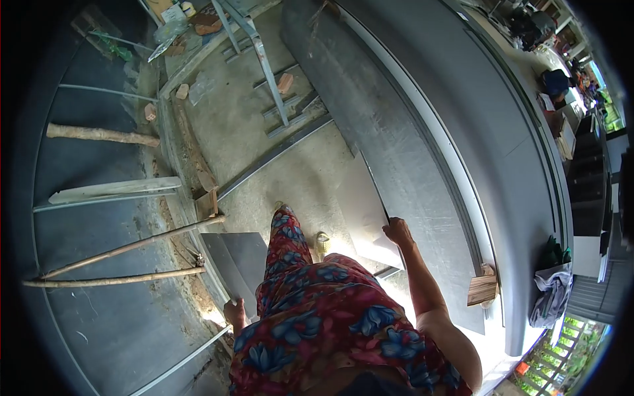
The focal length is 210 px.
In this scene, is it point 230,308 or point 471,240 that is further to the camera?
point 471,240

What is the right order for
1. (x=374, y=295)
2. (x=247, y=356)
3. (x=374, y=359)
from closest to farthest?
1. (x=374, y=359)
2. (x=247, y=356)
3. (x=374, y=295)

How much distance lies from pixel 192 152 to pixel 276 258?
110.7cm

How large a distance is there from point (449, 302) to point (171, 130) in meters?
2.21

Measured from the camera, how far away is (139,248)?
0.92m

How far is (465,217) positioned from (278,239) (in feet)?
2.36

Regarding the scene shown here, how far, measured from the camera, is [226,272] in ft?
2.00

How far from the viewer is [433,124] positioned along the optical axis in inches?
26.15

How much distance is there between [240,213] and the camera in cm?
125.0

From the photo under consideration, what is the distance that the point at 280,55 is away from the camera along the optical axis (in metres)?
1.23

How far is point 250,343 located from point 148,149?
6.114 ft

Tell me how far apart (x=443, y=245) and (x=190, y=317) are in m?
1.64

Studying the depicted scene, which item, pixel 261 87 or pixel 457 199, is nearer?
pixel 457 199

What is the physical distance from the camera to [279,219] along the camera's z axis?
2.231 ft

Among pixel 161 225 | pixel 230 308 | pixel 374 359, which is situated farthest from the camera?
pixel 161 225

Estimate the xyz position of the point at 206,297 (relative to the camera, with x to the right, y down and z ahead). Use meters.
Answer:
(-0.893, 0.751, 1.232)

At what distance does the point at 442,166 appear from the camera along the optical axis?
698 millimetres

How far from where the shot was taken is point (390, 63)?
67.2cm

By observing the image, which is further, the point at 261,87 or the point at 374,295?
the point at 261,87

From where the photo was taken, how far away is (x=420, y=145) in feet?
2.43

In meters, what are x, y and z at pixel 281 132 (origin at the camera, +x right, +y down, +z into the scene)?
(-0.271, -0.432, 1.262)

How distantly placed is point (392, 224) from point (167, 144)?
1.50 m

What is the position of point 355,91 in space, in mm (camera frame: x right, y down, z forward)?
(159, -538, 914)
